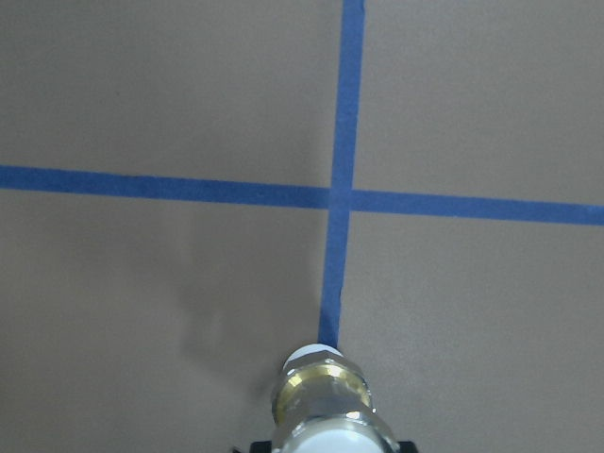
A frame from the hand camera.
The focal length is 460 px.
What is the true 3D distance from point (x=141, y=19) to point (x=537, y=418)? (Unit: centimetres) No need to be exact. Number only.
27

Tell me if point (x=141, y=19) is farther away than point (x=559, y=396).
No

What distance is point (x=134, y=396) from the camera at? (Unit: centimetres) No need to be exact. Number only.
22

